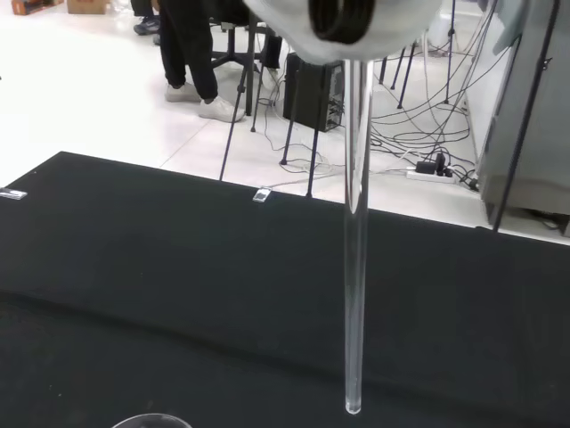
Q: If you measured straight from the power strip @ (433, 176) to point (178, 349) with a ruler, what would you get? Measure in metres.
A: ~2.26 m
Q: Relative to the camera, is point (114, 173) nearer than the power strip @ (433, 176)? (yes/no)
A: yes
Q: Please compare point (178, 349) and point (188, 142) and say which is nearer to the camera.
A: point (178, 349)
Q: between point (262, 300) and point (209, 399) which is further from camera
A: point (262, 300)
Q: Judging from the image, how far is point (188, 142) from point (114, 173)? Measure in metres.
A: ~1.94 m
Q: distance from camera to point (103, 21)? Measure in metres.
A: ~4.59 m
